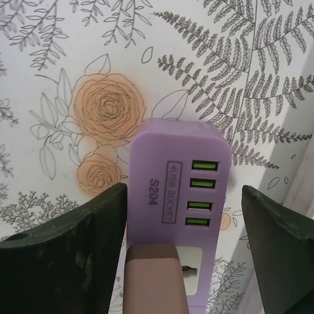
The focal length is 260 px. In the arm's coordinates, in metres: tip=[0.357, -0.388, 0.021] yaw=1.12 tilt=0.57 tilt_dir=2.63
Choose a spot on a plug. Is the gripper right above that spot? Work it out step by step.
Plug: pixel (155, 280)
Going straight down, the gripper lands at: (184, 189)
Error right in the image ≈ -0.015 m
Error up in the image ≈ -0.023 m
Image right, in the arm's axes = (cos(yaw), sin(yaw)) = (cos(1.12), sin(1.12)) = (0.436, 0.900)
Image up, in the arm's axes = (-sin(yaw), cos(yaw)) = (-0.900, 0.436)
Move = error right * image right + error up * image up = -0.015 * (0.436, 0.900) + (-0.023) * (-0.900, 0.436) = (0.014, -0.024) m
Target = tip + move = (0.357, -0.388) + (0.014, -0.024) = (0.371, -0.412) m
Length of the move = sqrt(0.014^2 + (-0.024)^2) = 0.028 m
Lined up (within 0.02 m)? 0.028 >= 0.02, so no
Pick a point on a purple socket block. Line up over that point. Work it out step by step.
Purple socket block: pixel (178, 147)
Going straight down, the gripper lands at: (184, 189)
Error right in the image ≈ -0.003 m
Error up in the image ≈ 0.032 m
Image right, in the arm's axes = (cos(yaw), sin(yaw)) = (cos(1.12), sin(1.12)) = (0.436, 0.900)
Image up, in the arm's axes = (-sin(yaw), cos(yaw)) = (-0.900, 0.436)
Move = error right * image right + error up * image up = -0.003 * (0.436, 0.900) + 0.032 * (-0.900, 0.436) = (-0.030, 0.011) m
Target = tip + move = (0.357, -0.388) + (-0.030, 0.011) = (0.327, -0.377) m
Length of the move = sqrt((-0.030)^2 + 0.011^2) = 0.032 m
Already lined up (within 0.02 m)? 0.032 >= 0.02, so no
